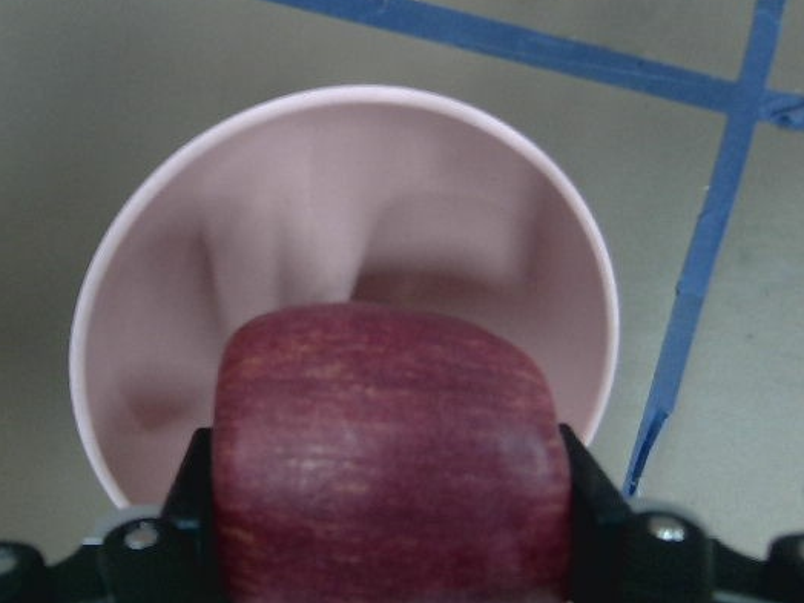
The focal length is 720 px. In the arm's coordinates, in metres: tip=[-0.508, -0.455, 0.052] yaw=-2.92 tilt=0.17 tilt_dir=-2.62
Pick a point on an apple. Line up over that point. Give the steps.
Apple: at (393, 464)
Going straight down, the gripper lands at: (380, 467)
Error right in the image ≈ -0.004 m
Error up in the image ≈ 0.014 m
Image right, in the arm's axes = (cos(yaw), sin(yaw)) = (cos(-2.92), sin(-2.92)) = (-0.976, -0.220)
Image up, in the arm's axes = (-sin(yaw), cos(yaw)) = (0.220, -0.976)
Move = error right × image right + error up × image up = -0.004 × (-0.976, -0.220) + 0.014 × (0.220, -0.976) = (0.007, -0.013) m
Target = tip + move = (-0.508, -0.455) + (0.007, -0.013) = (-0.501, -0.468) m
Distance to move = √(0.007² + (-0.013)²) = 0.015 m
Already lined up (within 0.02 m)? 0.015 < 0.02, so yes
